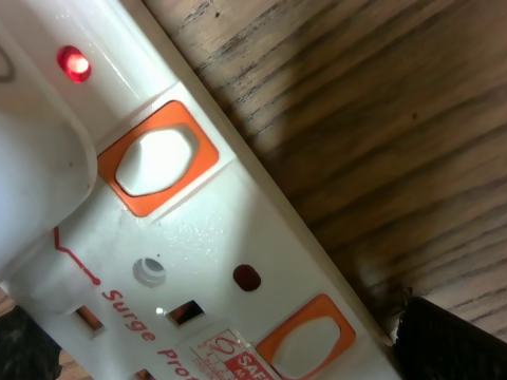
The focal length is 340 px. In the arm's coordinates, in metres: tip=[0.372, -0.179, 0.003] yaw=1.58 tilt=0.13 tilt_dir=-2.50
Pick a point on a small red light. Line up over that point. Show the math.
Small red light: pixel (74, 63)
Going straight down, the gripper lands at: (236, 314)
Error right in the picture ~ -0.029 m
Error up in the picture ~ 0.065 m
Picture right, in the arm's axes = (cos(yaw), sin(yaw)) = (cos(1.58), sin(1.58)) = (-0.009, 1.000)
Picture up, in the arm's axes = (-sin(yaw), cos(yaw)) = (-1.000, -0.009)
Move = error right * picture right + error up * picture up = -0.029 * (-0.009, 1.000) + 0.065 * (-1.000, -0.009) = (-0.065, -0.030) m
Goal = tip + move = (0.372, -0.179) + (-0.065, -0.030) = (0.307, -0.209) m
Length of the move = sqrt((-0.065)**2 + (-0.030)**2) = 0.072 m
Lined up before the move (within 0.02 m)? 0.072 >= 0.02, so no
